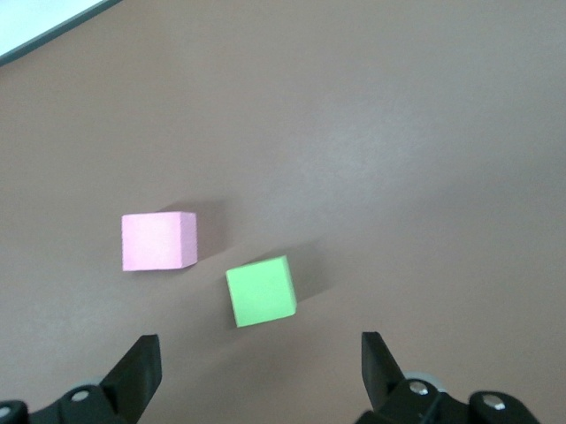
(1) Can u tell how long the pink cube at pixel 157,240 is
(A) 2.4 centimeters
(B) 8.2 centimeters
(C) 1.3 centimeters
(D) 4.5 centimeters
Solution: (B) 8.2 centimeters
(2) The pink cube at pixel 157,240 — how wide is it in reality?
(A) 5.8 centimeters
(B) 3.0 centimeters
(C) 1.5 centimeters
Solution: (A) 5.8 centimeters
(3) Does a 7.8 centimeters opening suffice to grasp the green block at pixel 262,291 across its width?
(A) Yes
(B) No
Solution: (A) Yes
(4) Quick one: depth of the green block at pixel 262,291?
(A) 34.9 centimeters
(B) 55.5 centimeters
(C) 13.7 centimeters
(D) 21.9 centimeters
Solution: (A) 34.9 centimeters
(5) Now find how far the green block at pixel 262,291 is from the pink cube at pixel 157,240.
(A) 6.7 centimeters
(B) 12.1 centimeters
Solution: (B) 12.1 centimeters
